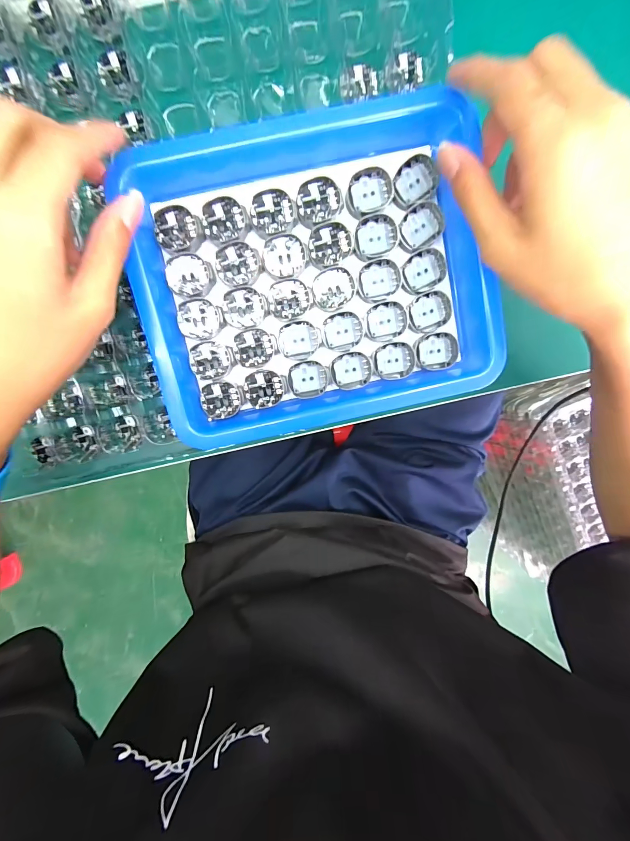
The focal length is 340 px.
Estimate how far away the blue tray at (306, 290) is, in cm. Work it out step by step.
Edges: (105, 197), (479, 121)
True size: about 24.6 cm
Apparent size = sqrt((479 - 105)^2 + (197 - 121)^2) = 382 px
Distance = focal length * true size / apparent size = 340 * 24.6 / 382 = 21.9 cm
